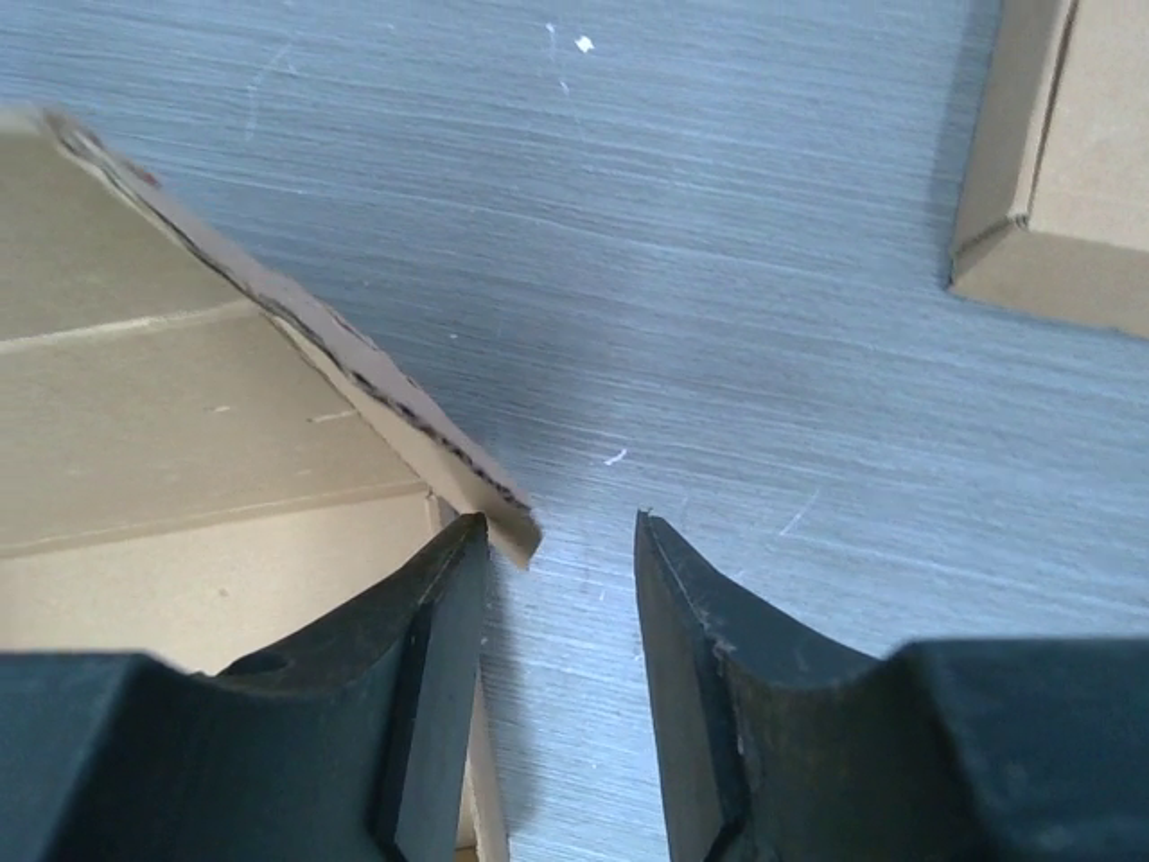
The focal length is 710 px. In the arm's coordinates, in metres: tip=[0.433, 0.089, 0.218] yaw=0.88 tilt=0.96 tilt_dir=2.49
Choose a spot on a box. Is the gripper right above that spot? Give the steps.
Box: at (1051, 243)
Spot straight below the gripper: (583, 511)
Error right in the picture ≈ 0.192 m
Error up in the picture ≈ 0.110 m
Picture right, in the arm's axes = (cos(yaw), sin(yaw)) = (cos(0.88), sin(0.88)) = (0.637, 0.771)
Picture up, in the arm's axes = (-sin(yaw), cos(yaw)) = (-0.771, 0.637)
Move = error right * picture right + error up * picture up = 0.192 * (0.637, 0.771) + 0.110 * (-0.771, 0.637) = (0.037, 0.218) m
Target = tip + move = (0.433, 0.089) + (0.037, 0.218) = (0.470, 0.307) m
Length of the move = sqrt(0.037^2 + 0.218^2) = 0.221 m
Lined up (within 0.02 m)? 0.221 >= 0.02, so no
